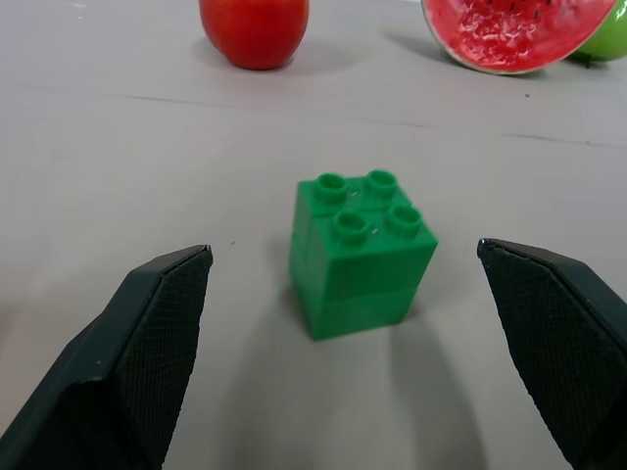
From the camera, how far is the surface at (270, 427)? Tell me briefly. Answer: Maybe 9.7 cm.
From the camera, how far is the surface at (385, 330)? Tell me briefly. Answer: Maybe 12.4 cm.
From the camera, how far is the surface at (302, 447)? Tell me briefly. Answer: Maybe 9.5 cm.
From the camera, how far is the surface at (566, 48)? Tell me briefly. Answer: Maybe 30.0 cm.
